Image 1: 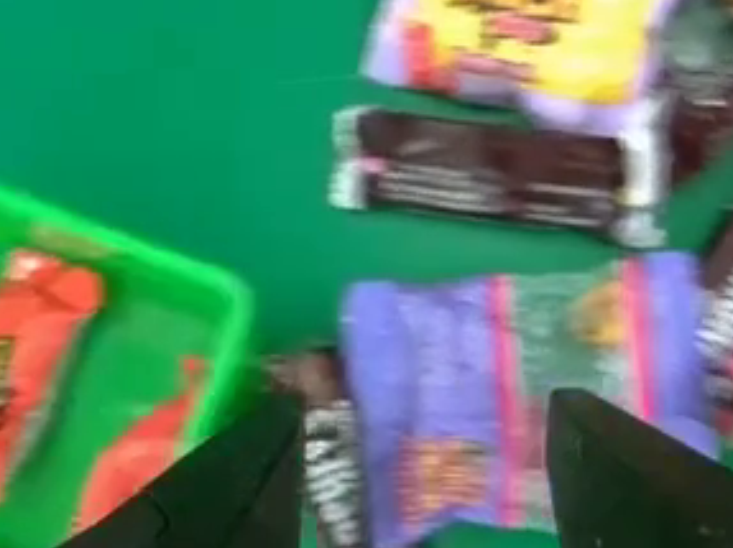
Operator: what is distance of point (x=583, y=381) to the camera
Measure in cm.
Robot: 21.7
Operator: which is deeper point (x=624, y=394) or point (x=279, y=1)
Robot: point (x=279, y=1)
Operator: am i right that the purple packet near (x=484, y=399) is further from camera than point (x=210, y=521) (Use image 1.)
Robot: Yes.
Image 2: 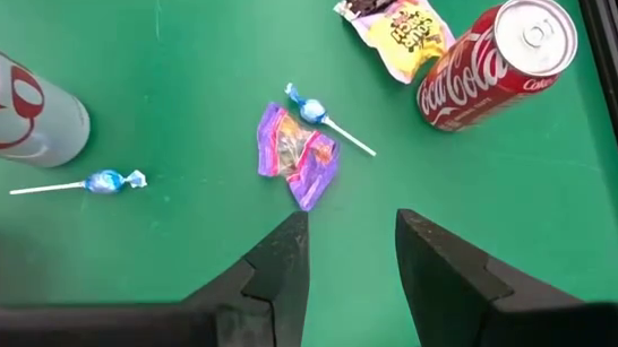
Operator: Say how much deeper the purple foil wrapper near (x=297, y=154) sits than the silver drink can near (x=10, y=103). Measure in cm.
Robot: 9.4
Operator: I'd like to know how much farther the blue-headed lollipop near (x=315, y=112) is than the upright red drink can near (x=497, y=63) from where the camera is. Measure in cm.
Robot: 9.1
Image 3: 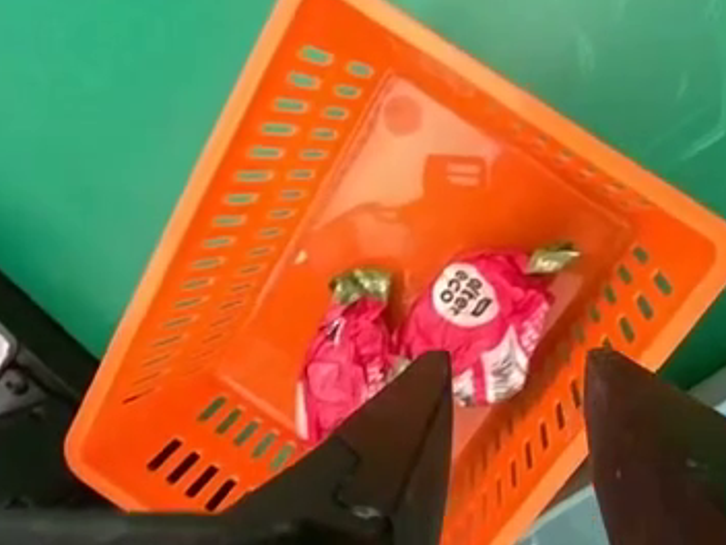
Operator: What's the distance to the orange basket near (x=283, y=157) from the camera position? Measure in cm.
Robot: 18.3
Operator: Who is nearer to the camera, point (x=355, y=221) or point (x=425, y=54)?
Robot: point (x=425, y=54)
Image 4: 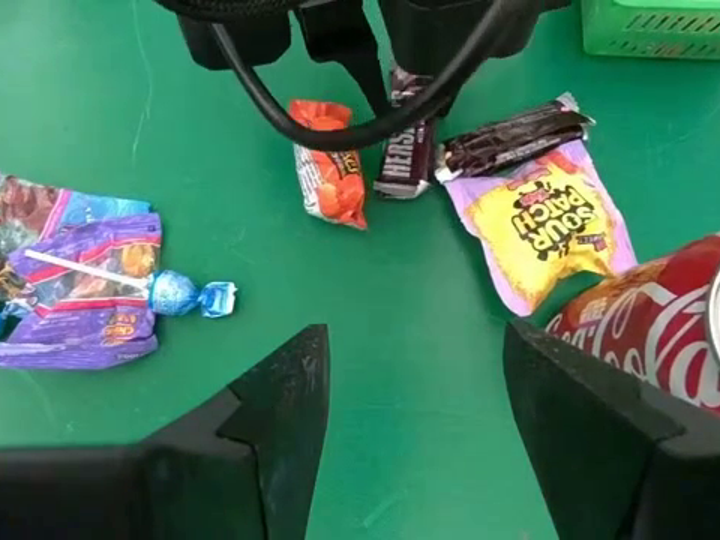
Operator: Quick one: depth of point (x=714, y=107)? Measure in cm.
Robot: 26.8
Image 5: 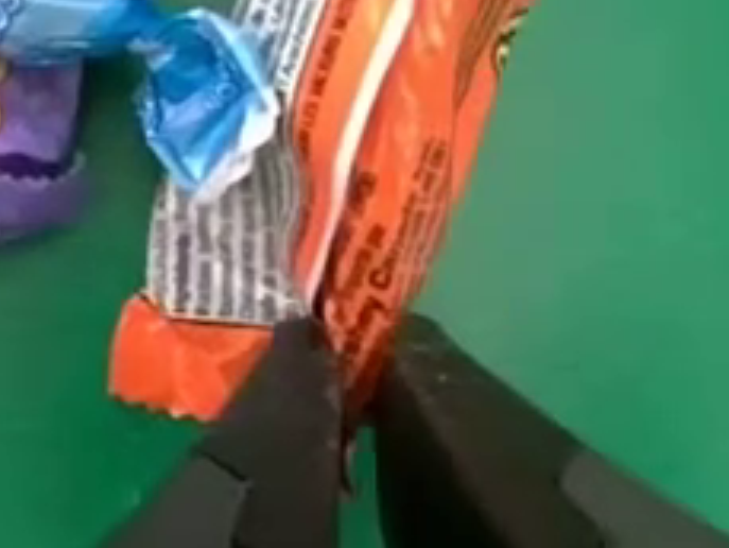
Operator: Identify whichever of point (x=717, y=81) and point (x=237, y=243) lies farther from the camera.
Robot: point (x=717, y=81)
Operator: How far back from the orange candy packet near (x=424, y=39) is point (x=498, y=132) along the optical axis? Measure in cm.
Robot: 2.8
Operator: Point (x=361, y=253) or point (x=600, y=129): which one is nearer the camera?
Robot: point (x=361, y=253)
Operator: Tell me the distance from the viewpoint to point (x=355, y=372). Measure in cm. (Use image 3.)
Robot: 20.1
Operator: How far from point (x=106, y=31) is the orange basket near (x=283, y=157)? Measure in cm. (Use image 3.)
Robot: 8.8
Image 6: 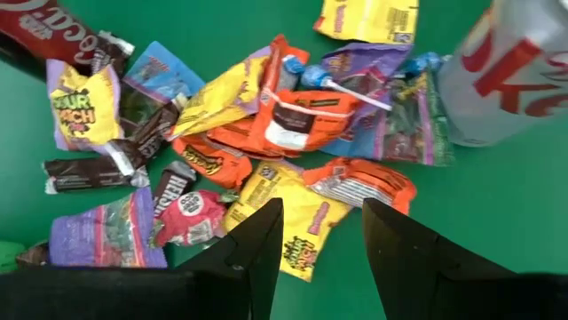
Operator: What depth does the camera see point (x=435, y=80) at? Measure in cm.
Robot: 19.7
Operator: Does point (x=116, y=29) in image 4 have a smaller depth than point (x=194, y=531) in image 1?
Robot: No.
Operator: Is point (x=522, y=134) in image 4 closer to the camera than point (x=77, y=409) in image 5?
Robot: No.
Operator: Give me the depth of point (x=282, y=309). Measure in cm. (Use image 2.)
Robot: 6.8
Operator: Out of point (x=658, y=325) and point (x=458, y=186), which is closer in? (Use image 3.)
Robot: point (x=658, y=325)
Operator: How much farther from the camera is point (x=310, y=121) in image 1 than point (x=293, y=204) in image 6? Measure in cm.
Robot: 4.7
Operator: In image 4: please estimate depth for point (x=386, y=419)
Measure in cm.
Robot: 23.7
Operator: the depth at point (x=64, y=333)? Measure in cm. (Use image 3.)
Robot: 25.6
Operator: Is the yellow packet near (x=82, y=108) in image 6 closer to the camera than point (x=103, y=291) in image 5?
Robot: No.
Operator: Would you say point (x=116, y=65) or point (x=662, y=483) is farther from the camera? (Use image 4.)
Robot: point (x=116, y=65)
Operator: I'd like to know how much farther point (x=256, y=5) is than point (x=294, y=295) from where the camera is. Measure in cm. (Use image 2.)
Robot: 26.0
